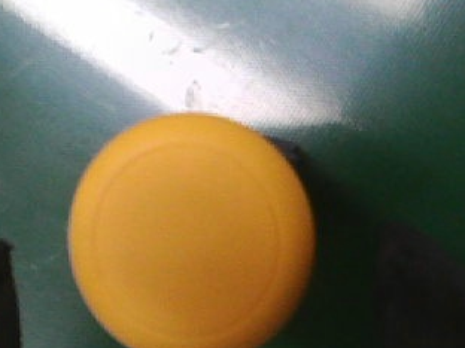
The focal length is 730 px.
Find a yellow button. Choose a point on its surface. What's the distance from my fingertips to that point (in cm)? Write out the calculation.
Where the fingertips would meet: pixel (202, 289), depth: about 11.7 cm
Yellow button: pixel (191, 240), depth: about 10.8 cm
Ahead = object depth - fingertip depth = 10.8 - 11.7 = -0.9 cm
Right of the fingertips: about -0.2 cm
Down from the fingertips: about -1.0 cm
Distance = sqrt(ahead^2 + right^2 + down^2) = sqrt((-0.9)^2 + (-0.2)^2 + (-1.0)^2) = 1.4 cm
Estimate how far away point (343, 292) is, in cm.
17.7
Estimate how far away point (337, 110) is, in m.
0.180
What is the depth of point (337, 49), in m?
0.182
